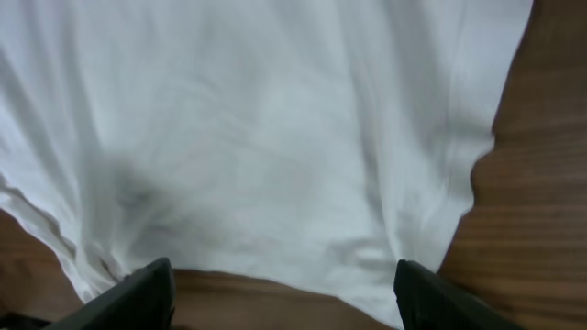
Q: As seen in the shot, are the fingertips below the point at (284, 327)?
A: no
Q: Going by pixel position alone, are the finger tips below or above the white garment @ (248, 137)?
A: below
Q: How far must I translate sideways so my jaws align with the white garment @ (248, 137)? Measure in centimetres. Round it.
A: left: 3 cm
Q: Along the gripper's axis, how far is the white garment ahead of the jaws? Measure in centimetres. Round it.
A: 14 cm
